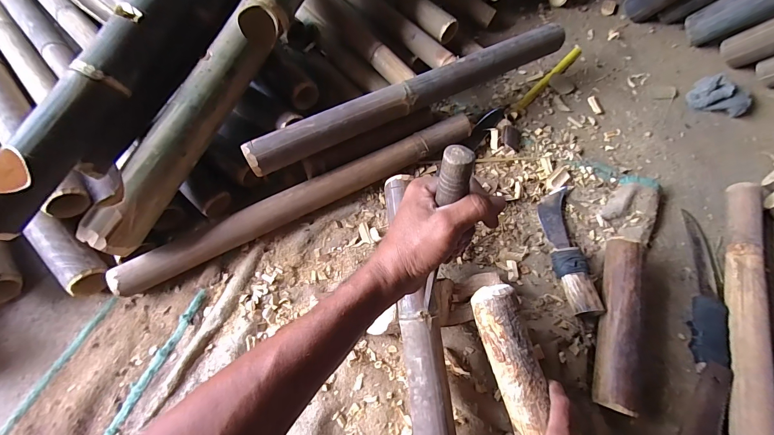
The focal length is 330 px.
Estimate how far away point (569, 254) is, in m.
0.560
